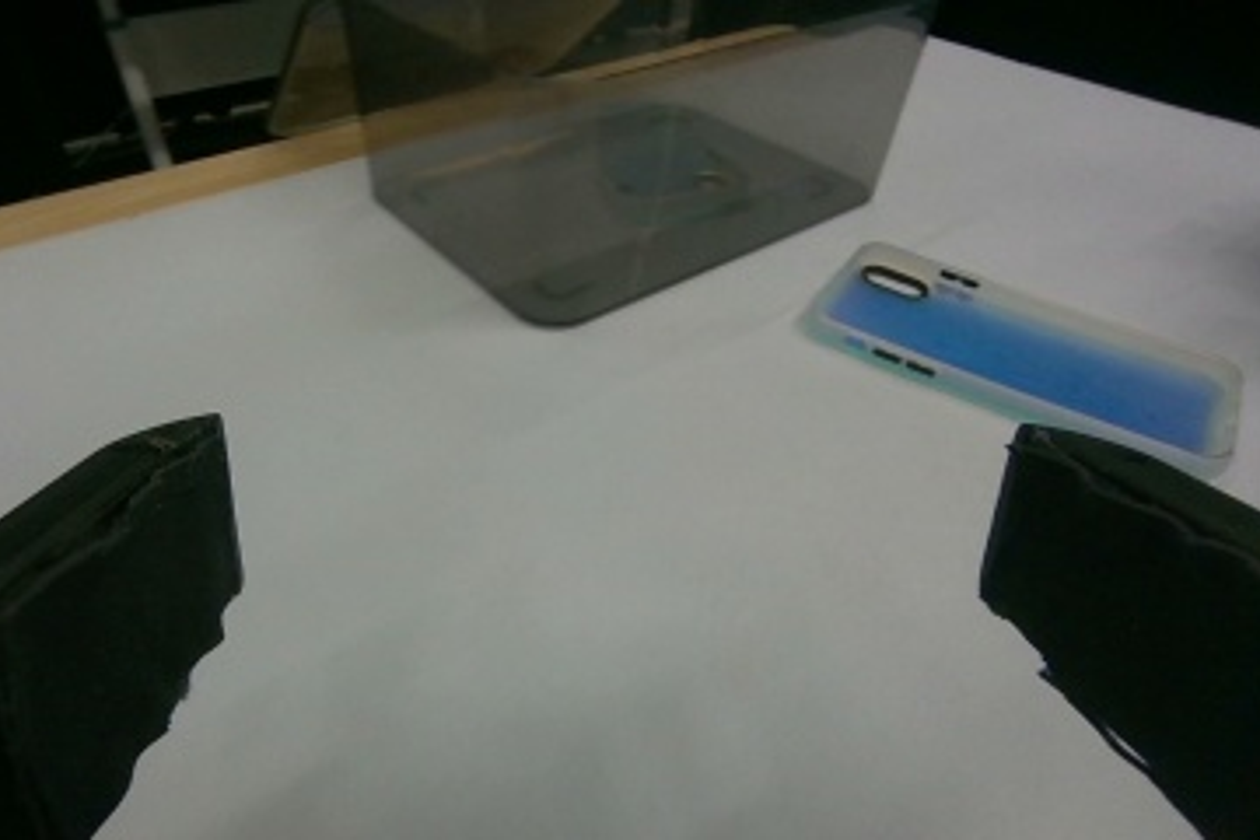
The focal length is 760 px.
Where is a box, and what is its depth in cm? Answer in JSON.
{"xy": [614, 138], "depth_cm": 26.5}
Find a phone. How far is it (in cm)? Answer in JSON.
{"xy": [1009, 351], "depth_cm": 30.5}
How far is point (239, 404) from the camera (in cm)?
27.7
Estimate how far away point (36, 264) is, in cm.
34.7
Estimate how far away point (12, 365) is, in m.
0.293
